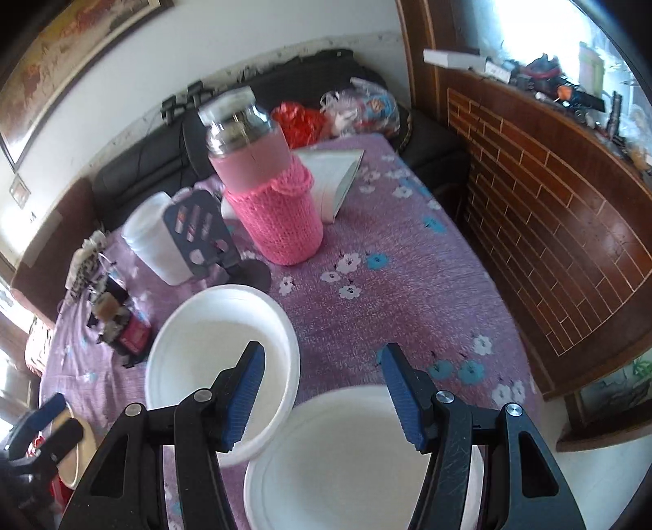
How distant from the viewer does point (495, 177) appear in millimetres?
659

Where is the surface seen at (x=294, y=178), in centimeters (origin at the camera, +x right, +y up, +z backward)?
(-2.3, 8.8, -20.2)

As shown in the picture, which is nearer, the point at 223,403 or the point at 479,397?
the point at 223,403

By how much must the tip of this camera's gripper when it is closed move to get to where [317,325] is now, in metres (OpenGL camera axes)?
(-0.005, -0.003, -0.098)

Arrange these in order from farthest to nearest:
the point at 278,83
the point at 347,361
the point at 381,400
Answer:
the point at 278,83, the point at 347,361, the point at 381,400

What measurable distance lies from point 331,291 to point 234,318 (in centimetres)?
9.6

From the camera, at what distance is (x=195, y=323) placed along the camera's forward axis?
0.212 metres

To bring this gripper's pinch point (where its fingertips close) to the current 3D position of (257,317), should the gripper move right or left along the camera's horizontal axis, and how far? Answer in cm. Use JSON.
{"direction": "left", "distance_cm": 5.4}

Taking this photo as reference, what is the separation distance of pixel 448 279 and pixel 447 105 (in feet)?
3.428

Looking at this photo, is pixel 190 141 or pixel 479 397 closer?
pixel 479 397

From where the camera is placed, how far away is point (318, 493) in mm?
141

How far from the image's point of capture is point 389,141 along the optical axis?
0.849 metres

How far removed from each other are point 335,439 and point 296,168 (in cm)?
22.1

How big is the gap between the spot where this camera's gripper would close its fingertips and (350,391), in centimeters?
3.9

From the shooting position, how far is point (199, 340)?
0.214 m

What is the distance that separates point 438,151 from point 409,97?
76.3 cm

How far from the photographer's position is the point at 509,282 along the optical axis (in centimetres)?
75.2

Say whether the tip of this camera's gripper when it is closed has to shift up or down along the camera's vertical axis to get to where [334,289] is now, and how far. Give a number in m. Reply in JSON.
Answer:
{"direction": "up", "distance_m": 0.029}

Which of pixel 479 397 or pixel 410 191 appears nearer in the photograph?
pixel 479 397

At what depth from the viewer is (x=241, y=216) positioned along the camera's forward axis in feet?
0.723

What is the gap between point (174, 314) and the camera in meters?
0.207

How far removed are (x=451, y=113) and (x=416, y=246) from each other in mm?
970

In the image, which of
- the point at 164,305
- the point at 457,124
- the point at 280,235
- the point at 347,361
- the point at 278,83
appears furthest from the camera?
the point at 278,83

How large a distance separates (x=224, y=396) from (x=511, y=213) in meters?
0.913

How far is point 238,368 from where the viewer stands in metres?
0.094

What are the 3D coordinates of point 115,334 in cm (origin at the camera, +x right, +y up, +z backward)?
(-24.4, -6.3, -21.7)

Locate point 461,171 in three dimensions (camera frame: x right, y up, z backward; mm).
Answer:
(554, 437, -816)
